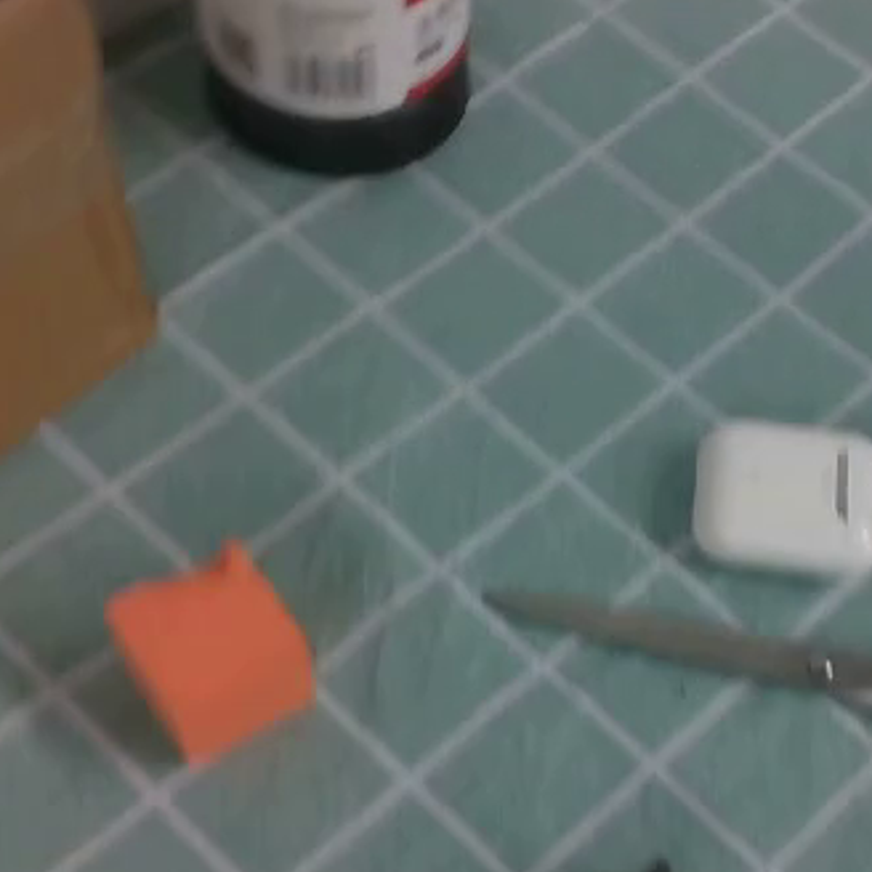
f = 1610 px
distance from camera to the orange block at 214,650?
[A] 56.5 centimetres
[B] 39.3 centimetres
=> B
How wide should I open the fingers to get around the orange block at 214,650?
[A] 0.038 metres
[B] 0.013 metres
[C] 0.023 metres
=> A
